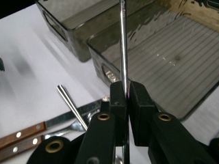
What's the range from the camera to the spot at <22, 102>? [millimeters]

250 millimeters

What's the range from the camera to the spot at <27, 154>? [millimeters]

202 millimeters

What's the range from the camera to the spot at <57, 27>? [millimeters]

273 millimeters

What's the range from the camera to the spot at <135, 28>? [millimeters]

254 millimeters

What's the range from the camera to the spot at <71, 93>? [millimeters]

249 millimeters

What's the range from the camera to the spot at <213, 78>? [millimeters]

235 millimeters

